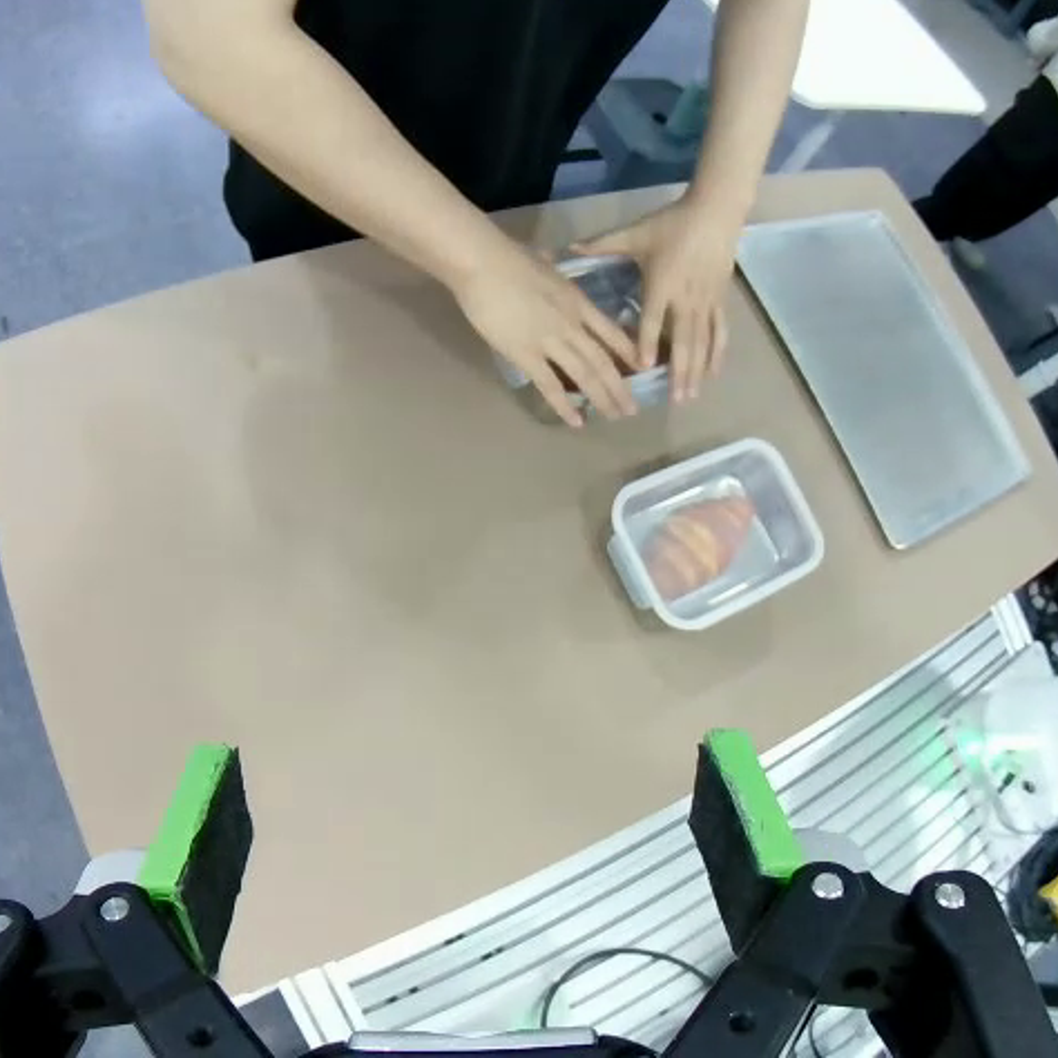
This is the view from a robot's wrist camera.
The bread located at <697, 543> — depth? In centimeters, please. 67.7 centimeters.
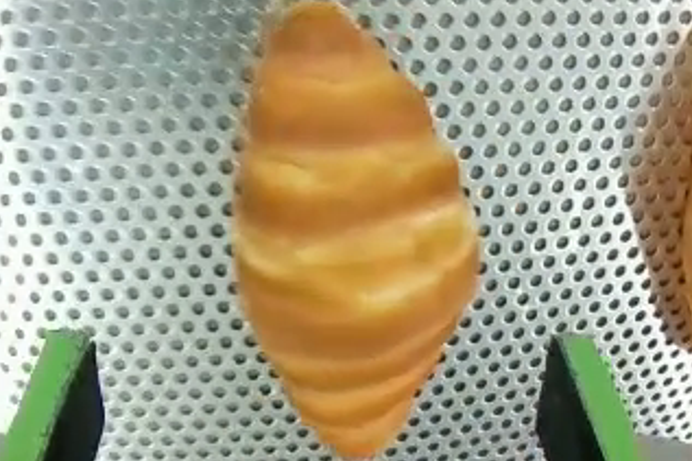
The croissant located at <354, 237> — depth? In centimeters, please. 19.4 centimeters.
